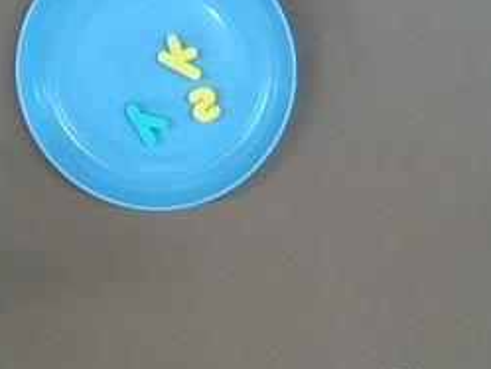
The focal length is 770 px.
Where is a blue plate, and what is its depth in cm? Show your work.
Position in the image: (156, 123)
Edges: (16, 71), (294, 71)
Span in pixels = 294 - 16 = 278 px
Physical span ~ 19.7 cm
Depth = focal length * physical span / span in pixels = 770 * 19.7 / 278 = 54.6 cm
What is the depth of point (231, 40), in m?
0.55
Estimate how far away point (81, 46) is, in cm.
55.2
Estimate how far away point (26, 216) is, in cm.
57.6
